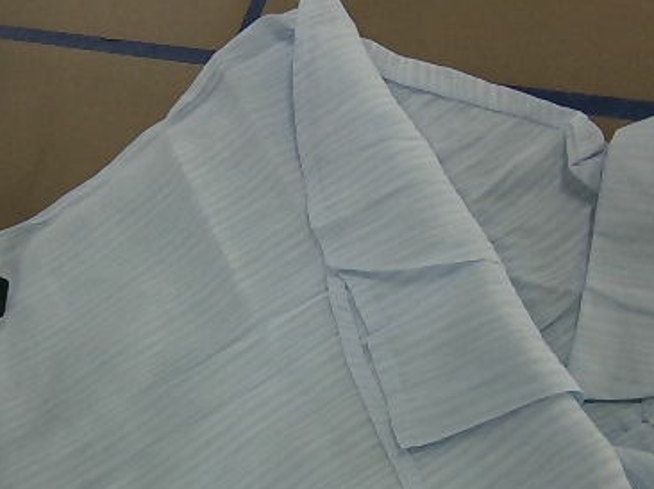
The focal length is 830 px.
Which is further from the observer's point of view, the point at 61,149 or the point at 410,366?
the point at 61,149

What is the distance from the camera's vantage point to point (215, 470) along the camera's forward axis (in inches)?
14.40

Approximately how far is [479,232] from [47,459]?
0.772ft

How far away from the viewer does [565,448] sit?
0.32 metres

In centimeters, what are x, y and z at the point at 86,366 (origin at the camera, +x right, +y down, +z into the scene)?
(-12.2, 6.2, 41.2)

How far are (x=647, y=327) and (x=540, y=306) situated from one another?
42 millimetres

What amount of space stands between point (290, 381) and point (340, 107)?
0.14m

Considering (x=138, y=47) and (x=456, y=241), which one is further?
(x=138, y=47)

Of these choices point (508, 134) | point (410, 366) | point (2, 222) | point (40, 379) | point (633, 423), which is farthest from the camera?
point (2, 222)

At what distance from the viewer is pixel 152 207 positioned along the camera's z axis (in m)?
0.44

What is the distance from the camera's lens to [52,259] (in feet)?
1.47

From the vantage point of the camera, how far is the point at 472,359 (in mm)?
345

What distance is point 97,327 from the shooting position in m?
0.42

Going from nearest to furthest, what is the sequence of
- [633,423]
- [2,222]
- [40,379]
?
[633,423] < [40,379] < [2,222]

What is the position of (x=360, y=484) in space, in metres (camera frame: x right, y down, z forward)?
(0.014, 0.101, 0.342)

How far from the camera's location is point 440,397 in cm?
34.3

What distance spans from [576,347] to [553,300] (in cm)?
2.3

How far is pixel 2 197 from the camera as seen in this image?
482 mm

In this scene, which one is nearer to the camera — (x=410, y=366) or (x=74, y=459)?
(x=410, y=366)

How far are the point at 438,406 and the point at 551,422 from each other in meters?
0.04

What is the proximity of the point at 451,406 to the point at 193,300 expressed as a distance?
14.0 cm

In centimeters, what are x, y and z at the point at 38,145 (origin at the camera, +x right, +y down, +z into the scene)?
(-17.1, -5.9, 48.7)

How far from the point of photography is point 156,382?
15.53 inches
